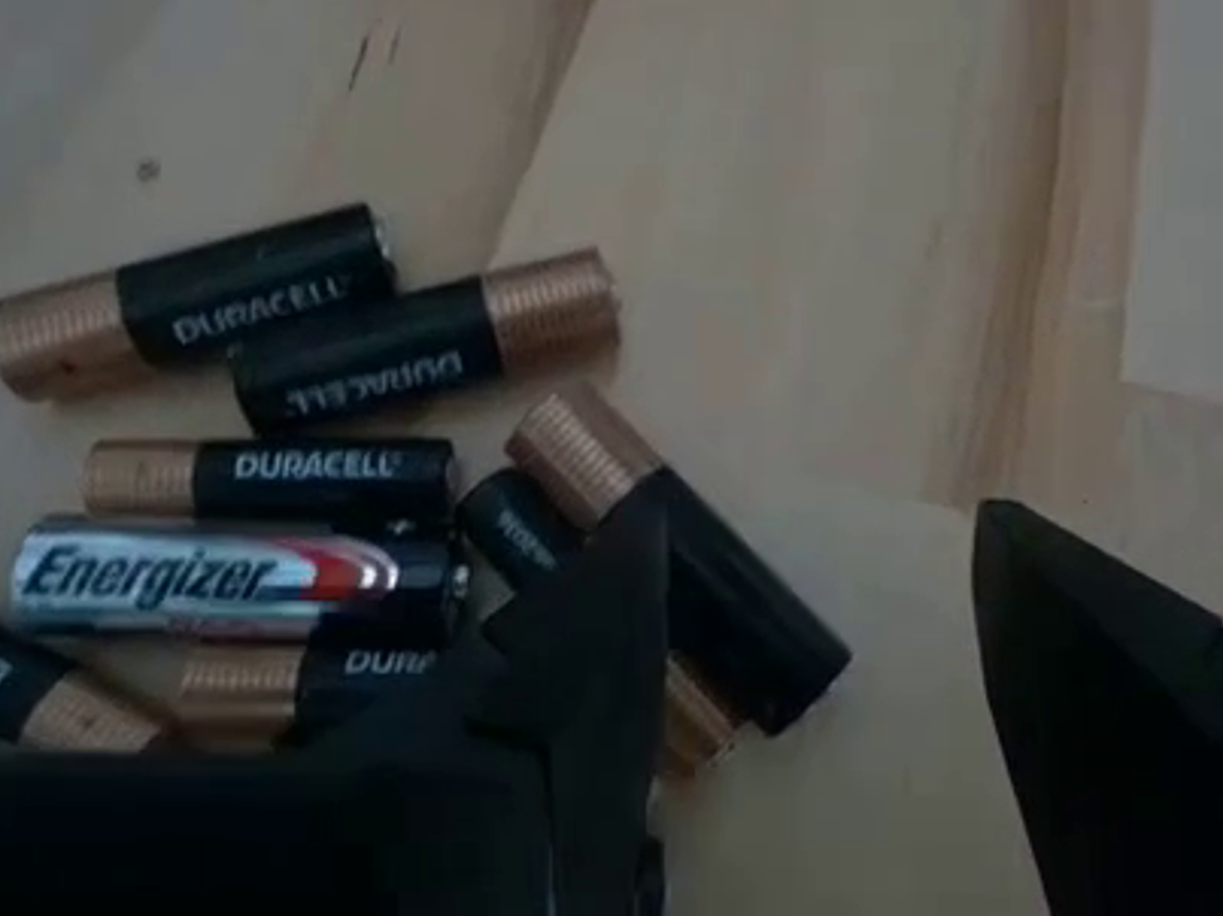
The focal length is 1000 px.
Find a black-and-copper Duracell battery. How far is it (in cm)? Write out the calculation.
Location: (138, 319)
Opposite edges: (174, 251), (203, 360)
Span in pixels = √((203 - 174)² + (360 - 251)²) = 113 px
Physical span ≈ 1.4 cm
Distance = focal length × physical span / span in pixels = 1000 × 1.4 / 113 = 12.4 cm
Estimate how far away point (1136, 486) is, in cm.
13.8
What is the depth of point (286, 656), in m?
0.114
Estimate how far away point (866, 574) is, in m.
0.130
